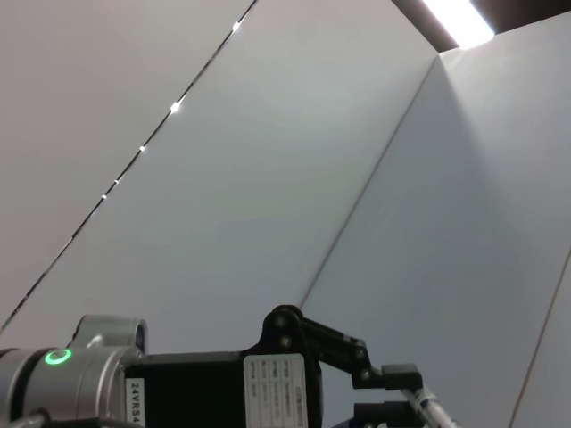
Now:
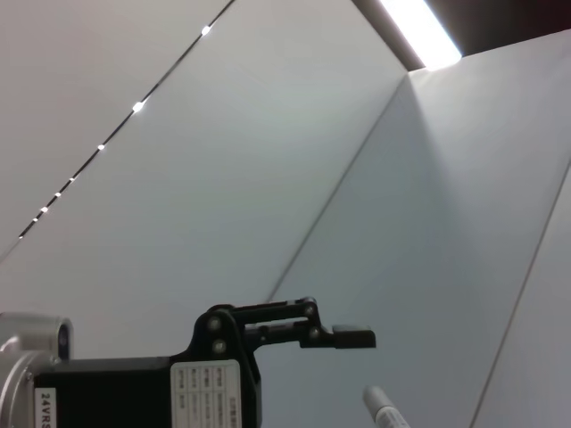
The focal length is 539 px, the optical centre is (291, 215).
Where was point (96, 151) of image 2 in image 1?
[138, 152]
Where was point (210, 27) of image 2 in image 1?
[239, 23]
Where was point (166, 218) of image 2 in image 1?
[207, 214]
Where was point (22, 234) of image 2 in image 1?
[74, 235]
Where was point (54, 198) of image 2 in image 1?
[101, 200]
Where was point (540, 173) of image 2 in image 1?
out of view
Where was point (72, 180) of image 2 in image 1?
[117, 182]
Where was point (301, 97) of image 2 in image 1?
[332, 87]
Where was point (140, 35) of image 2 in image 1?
[173, 36]
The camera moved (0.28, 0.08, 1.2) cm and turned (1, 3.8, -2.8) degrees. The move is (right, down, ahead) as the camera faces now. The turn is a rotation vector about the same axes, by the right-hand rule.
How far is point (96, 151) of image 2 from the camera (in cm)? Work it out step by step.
Same point in image 1: (138, 152)
Lens distortion: small
Corrected for the turn = (138, 152) rotated by (-1, -3.8, 2.8) degrees = (102, 152)
Disparity in x = 102 - 96 = 6 px, too small to triangulate
Depth by eye ≈ 78.6 cm
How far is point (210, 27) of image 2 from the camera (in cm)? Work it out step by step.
Same point in image 1: (239, 23)
Lens distortion: small
Corrected for the turn = (239, 23) rotated by (-1, -3.8, 2.8) degrees = (212, 29)
Disparity in x = 212 - 210 = 2 px, too small to triangulate
Depth by eye ≈ 90.9 cm
